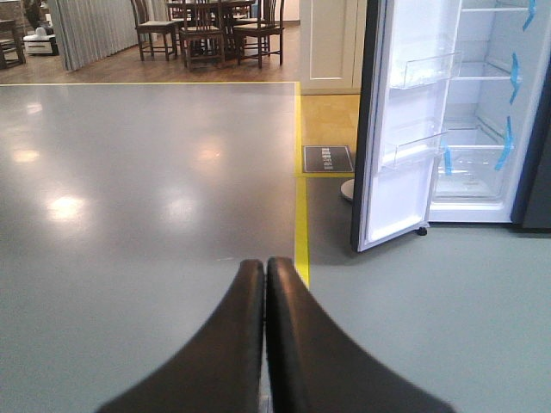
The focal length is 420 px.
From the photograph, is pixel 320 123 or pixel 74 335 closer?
pixel 74 335

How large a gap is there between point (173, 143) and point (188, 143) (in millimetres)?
107

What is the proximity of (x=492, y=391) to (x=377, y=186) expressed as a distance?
68.0cm

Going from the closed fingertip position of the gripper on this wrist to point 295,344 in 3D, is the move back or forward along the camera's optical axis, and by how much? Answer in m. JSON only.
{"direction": "back", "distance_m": 0.044}

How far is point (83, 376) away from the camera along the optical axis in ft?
3.89

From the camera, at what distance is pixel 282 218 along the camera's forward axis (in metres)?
1.92

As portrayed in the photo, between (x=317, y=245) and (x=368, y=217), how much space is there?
11.10 inches

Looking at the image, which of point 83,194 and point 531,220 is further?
point 83,194

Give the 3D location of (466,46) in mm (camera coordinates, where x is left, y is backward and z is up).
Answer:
(-892, -1921, 628)

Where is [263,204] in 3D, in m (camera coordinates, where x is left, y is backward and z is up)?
(0.016, -2.045, -0.082)

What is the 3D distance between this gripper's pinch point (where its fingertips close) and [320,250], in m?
1.59

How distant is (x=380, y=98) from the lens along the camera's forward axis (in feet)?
4.34

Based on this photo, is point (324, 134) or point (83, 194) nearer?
point (83, 194)

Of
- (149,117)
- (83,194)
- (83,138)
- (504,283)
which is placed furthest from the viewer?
(149,117)

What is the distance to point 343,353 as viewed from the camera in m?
0.07

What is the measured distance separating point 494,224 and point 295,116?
71.44 inches

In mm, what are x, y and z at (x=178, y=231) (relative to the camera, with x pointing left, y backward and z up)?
(379, -1843, -193)

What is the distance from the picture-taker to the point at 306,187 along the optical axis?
2.19 metres

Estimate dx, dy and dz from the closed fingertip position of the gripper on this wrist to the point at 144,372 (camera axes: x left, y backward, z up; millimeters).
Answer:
(337, -1064, -483)

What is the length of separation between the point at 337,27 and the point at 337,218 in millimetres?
2455

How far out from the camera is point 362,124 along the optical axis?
1386 mm

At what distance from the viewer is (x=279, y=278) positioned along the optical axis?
0.10 meters

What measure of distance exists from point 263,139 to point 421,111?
1.51m

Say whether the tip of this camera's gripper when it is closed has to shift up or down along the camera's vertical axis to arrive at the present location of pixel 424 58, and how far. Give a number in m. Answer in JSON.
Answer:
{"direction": "up", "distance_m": 0.447}

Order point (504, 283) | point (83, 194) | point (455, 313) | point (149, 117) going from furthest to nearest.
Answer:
point (149, 117) > point (83, 194) > point (504, 283) > point (455, 313)

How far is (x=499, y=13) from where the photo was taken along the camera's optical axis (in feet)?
5.89

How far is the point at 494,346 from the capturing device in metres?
1.23
